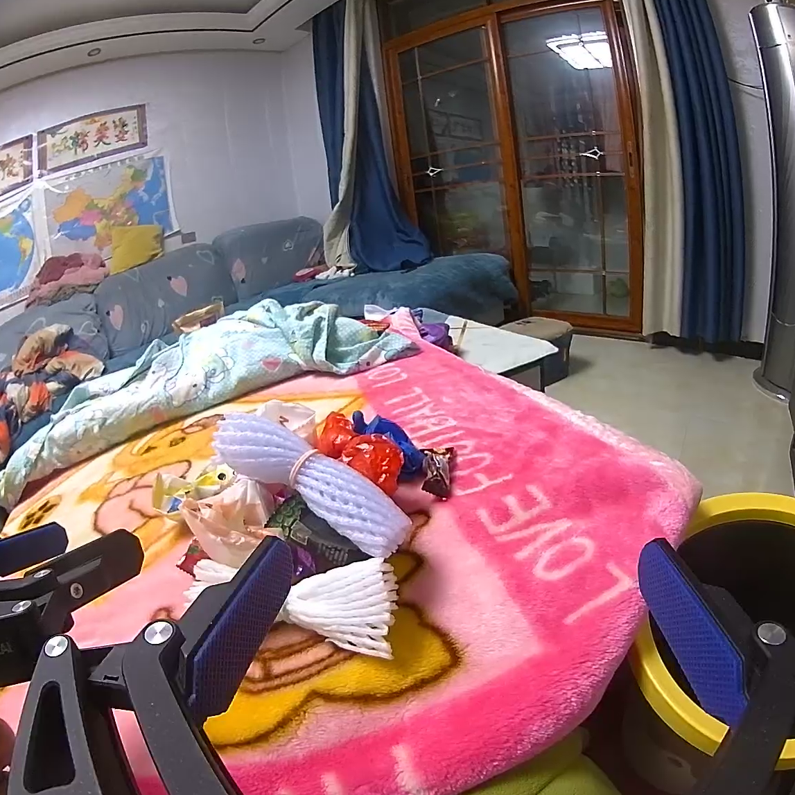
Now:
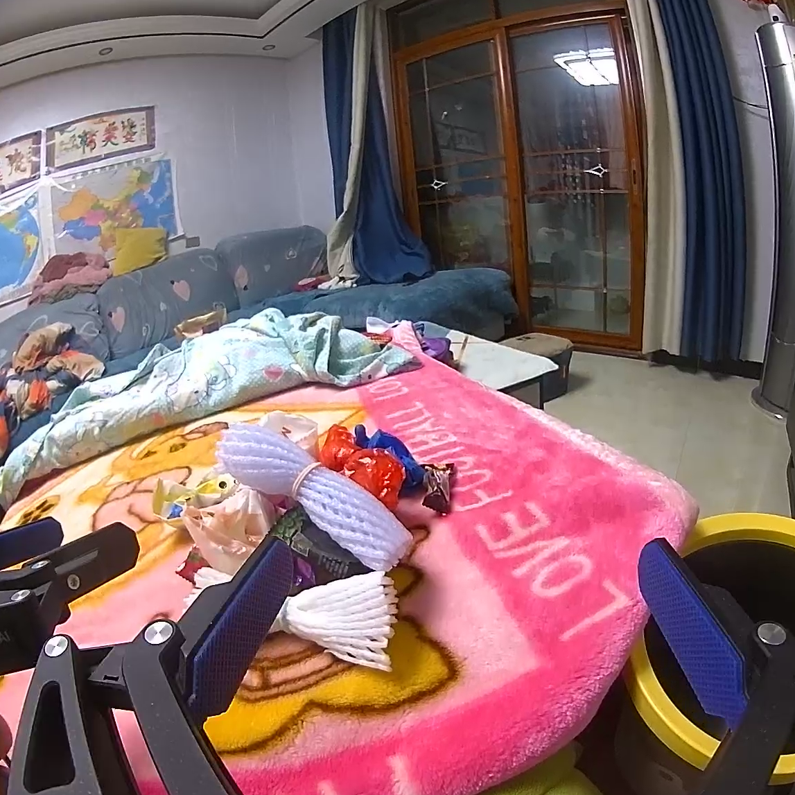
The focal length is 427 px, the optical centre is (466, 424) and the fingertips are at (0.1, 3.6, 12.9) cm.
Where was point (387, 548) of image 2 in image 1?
[386, 534]
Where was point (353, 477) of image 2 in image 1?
[351, 463]
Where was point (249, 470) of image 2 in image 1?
[246, 460]
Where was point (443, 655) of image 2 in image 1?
[445, 641]
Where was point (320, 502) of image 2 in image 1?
[318, 490]
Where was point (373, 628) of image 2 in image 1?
[373, 616]
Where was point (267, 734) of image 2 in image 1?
[270, 726]
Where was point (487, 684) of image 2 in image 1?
[491, 671]
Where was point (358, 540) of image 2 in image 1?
[357, 527]
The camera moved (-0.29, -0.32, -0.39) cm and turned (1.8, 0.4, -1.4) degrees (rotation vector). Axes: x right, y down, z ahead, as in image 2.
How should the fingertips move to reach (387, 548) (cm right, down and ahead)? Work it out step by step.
In image 1: (386, 534)
Lens distortion: small
Without the rotation = (386, 534) rotated by (-1.8, -0.4, 1.4) degrees = (379, 547)
Disparity in x = 379 - 387 = -8 px, too small to triangulate
Depth by eye ≈ 23.8 cm
Right of the camera ≈ -4.6 cm
Down from the camera ≈ 7.2 cm
From the fingertips = (right, down, depth) - fingertips = (-4.6, 7.2, 23.8) - (0.1, 3.6, 12.9) = (-4.7, 3.6, 10.9) cm
Between the fingers? no
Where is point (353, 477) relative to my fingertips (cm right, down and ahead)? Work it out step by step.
In image 1: (351, 463)
Lens distortion: small
Without the rotation = (351, 463) rotated by (-1.8, -0.4, 1.4) degrees = (346, 474)
Disparity in x = 346 - 353 = -7 px, too small to triangulate
Depth by eye ≈ 30.8 cm
Right of the camera ≈ -8.4 cm
Down from the camera ≈ 3.9 cm
From the fingertips = (right, down, depth) - fingertips = (-8.4, 3.9, 30.8) - (0.1, 3.6, 12.9) = (-8.5, 0.3, 17.9) cm
Between the fingers? no
